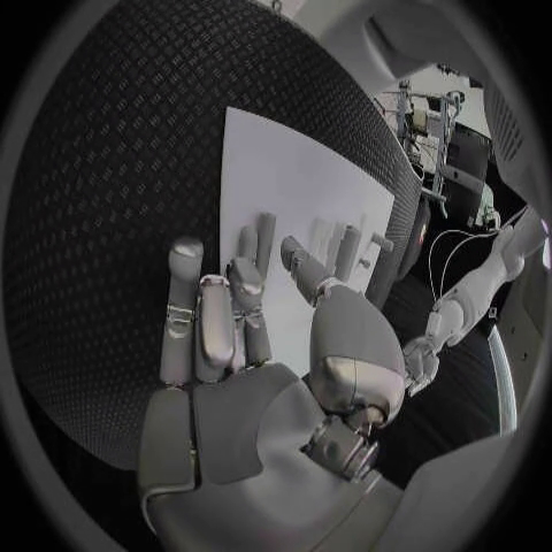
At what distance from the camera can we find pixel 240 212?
0.121 m

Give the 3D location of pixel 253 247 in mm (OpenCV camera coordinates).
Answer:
(-15, -18, 128)

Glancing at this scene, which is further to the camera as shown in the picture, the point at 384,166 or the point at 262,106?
the point at 384,166

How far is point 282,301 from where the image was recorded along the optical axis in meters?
0.193

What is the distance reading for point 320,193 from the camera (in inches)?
6.20

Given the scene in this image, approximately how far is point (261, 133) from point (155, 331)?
0.557 ft

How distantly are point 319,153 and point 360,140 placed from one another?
0.091m

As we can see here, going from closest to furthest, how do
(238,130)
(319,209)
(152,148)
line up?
(152,148), (238,130), (319,209)

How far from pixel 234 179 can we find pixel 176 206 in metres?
0.046

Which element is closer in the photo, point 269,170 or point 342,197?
point 269,170

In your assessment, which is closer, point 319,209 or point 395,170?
point 319,209

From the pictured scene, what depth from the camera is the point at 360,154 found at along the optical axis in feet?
0.563

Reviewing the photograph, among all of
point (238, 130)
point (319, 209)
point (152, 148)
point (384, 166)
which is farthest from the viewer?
point (384, 166)

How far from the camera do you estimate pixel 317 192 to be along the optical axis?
155 mm

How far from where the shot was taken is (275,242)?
0.151 metres

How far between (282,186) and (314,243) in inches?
2.87

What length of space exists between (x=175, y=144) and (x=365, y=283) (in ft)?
1.371

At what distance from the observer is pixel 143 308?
4.19 inches

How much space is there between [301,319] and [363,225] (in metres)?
0.166

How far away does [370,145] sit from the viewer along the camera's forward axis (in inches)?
6.95

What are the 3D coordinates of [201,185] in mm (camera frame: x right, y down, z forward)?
(-52, -53, 101)

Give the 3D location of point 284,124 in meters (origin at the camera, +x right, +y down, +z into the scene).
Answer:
(0.011, -0.105, 0.110)

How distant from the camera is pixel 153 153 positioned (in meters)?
0.073
